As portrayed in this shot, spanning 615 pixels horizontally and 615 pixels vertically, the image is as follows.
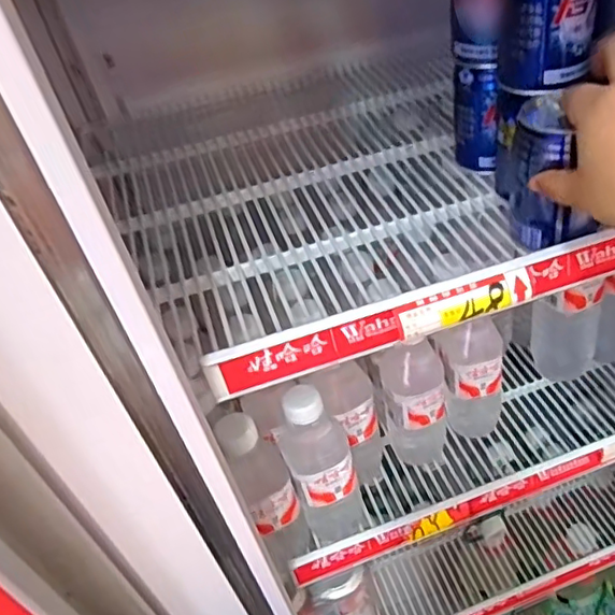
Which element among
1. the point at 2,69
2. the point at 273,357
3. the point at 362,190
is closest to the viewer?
the point at 2,69

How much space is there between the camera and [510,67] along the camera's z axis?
45.1 cm

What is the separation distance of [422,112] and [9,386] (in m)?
0.596

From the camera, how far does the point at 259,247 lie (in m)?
0.635

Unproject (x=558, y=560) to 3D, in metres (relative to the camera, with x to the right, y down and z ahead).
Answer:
(0.338, 0.341, 0.779)

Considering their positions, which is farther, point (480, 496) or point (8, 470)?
point (480, 496)

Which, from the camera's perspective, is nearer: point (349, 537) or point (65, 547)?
point (65, 547)

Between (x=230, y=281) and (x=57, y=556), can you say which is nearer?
(x=57, y=556)

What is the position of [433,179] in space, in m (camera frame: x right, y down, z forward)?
(0.136, -0.133, 0.674)

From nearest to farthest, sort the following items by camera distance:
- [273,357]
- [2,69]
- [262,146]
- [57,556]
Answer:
[2,69]
[57,556]
[273,357]
[262,146]

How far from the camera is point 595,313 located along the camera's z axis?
2.079 ft

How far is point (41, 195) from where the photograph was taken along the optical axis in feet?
0.861

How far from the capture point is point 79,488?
0.350 meters

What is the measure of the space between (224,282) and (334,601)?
13.68 inches

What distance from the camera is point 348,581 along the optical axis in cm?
64.1

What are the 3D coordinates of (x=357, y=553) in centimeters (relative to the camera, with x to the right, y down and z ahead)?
(4.7, 23.0, 56.3)

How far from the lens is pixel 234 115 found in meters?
0.803

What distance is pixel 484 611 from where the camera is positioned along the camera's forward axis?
2.371 ft

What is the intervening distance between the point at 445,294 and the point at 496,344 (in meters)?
0.203

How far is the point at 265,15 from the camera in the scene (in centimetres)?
75.5

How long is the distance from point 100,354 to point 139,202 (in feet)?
1.518

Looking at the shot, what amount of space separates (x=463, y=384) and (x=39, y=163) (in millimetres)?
435

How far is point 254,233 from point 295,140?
18.7 centimetres
